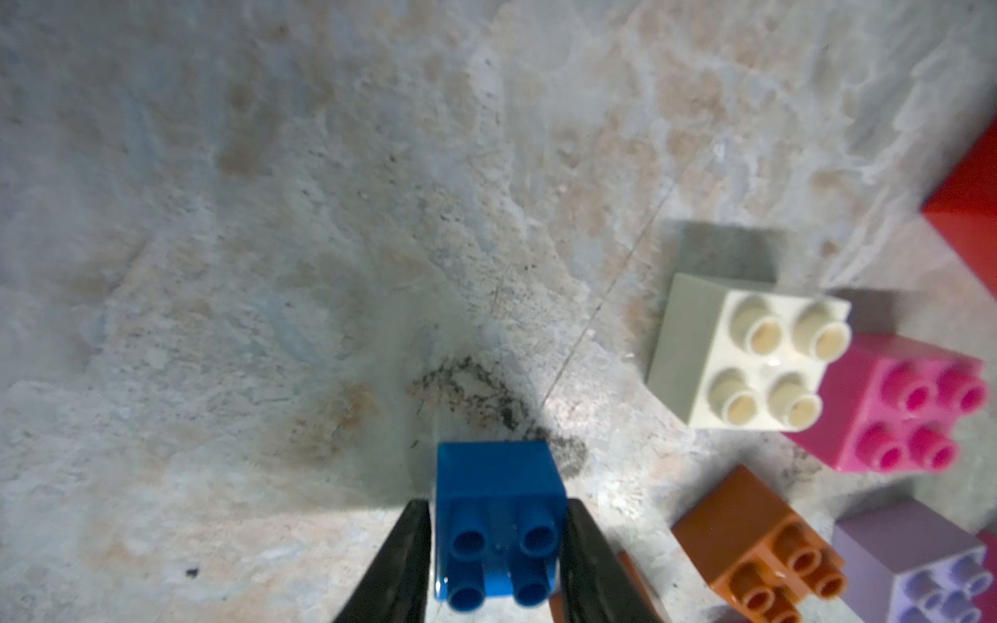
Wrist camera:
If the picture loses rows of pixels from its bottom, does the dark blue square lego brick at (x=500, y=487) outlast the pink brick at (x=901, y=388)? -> No
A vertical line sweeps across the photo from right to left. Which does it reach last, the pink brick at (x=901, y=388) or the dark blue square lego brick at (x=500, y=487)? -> The dark blue square lego brick
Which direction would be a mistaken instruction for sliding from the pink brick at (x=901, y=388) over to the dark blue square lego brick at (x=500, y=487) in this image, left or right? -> Right
